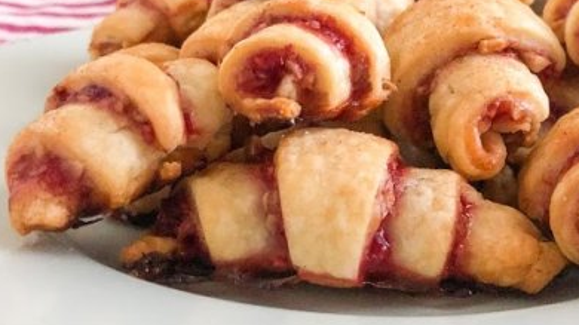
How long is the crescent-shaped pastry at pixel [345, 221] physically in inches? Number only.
3.2
